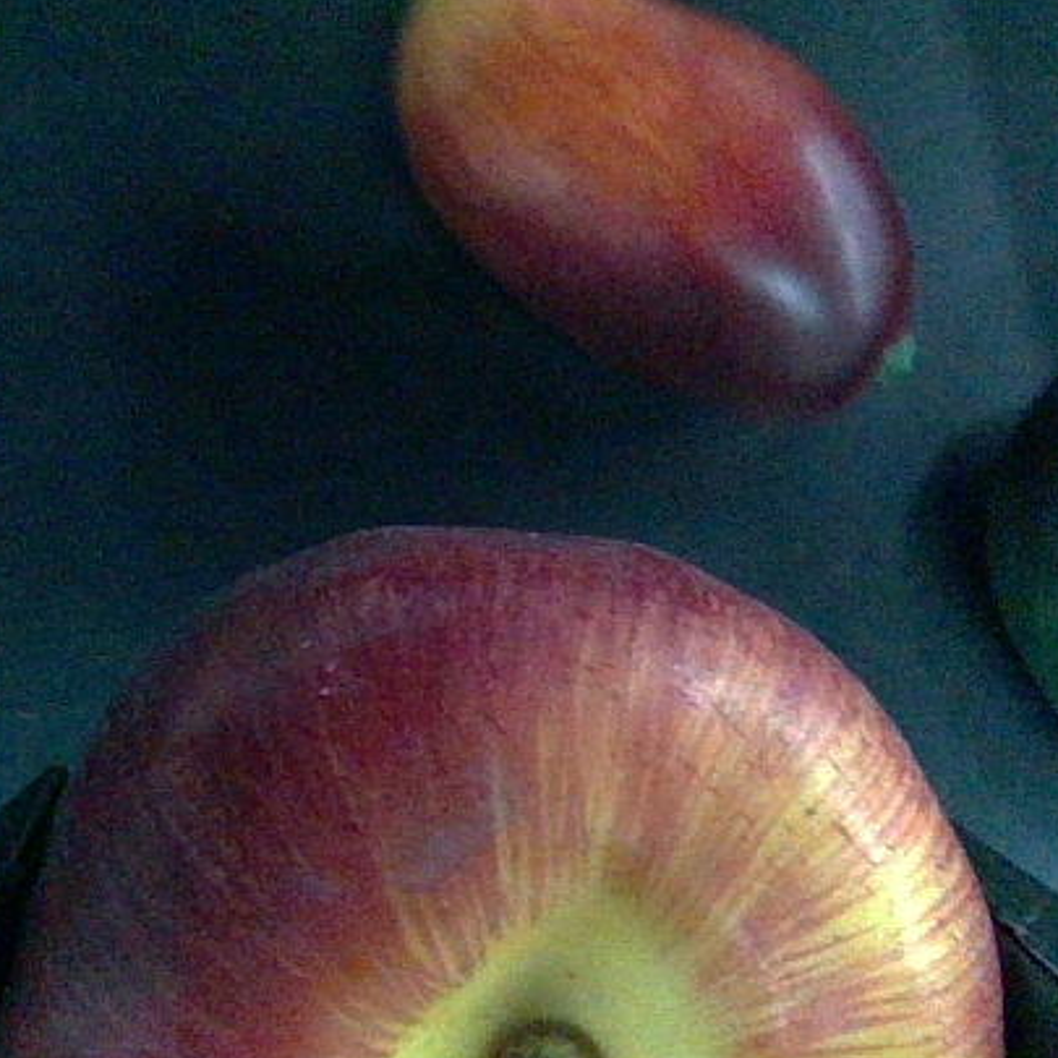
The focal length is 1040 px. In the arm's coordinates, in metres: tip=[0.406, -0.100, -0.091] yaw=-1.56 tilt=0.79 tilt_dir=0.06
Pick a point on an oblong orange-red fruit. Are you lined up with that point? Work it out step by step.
Oblong orange-red fruit: at (657, 173)
Where the gripper would land, going straight down: (463, 810)
Offset right in the image ≈ 0.036 m
Offset up in the image ≈ 0.109 m
Image right, in the arm's axes = (cos(yaw), sin(yaw)) = (cos(-1.56), sin(-1.56)) = (0.011, -1.000)
Image up, in the arm's axes = (-sin(yaw), cos(yaw)) = (1.000, 0.011)
Move = offset right × image right + offset up × image up = 0.036 × (0.011, -1.000) + 0.109 × (1.000, 0.011) = (0.109, -0.035) m
Goal = tip + move = (0.406, -0.100) + (0.109, -0.035) = (0.515, -0.135) m
Distance to move = √(0.109² + (-0.035)²) = 0.114 m
Lined up (within 0.02 m)? 0.114 ≥ 0.02, so no
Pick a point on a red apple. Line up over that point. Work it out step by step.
Red apple: at (500, 852)
Where the gripper would land, going straight down: (463, 810)
Offset right in the image ≈ 0.001 m
Offset up in the image ≈ -0.004 m
Image right, in the arm's axes = (cos(yaw), sin(yaw)) = (cos(-1.56), sin(-1.56)) = (0.011, -1.000)
Image up, in the arm's axes = (-sin(yaw), cos(yaw)) = (1.000, 0.011)
Move = offset right × image right + offset up × image up = 0.001 × (0.011, -1.000) + (-0.004) × (1.000, 0.011) = (-0.004, -0.001) m
Goal = tip + move = (0.406, -0.100) + (-0.004, -0.001) = (0.402, -0.101) m
Distance to move = √((-0.004)² + (-0.001)²) = 0.004 m
Lined up before the move (within 0.02 m)? 0.004 < 0.02, so yes
